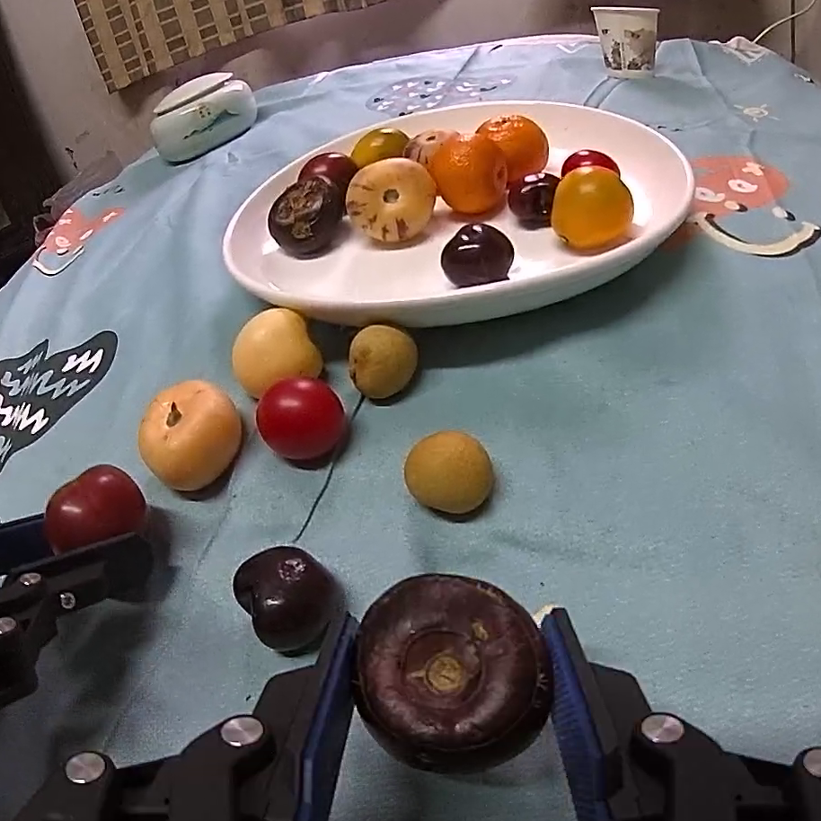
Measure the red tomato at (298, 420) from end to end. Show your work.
Real size ≈ 3.0 cm
Opposite edges: (271, 448), (331, 388)
Size in the image = √((331 - 271)² + (448 - 388)²) = 85 px
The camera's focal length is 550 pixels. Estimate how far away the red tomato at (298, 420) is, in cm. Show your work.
Depth = focal length · real size / size in the image = 550 · 3.0 / 85 = 19.4 cm
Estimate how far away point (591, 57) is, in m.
0.49
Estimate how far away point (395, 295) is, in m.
0.24
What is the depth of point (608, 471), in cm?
17.6
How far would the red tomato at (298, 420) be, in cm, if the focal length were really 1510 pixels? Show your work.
Depth = focal length · real size / size in the image = 1510 · 3.0 / 85 = 53.3 cm
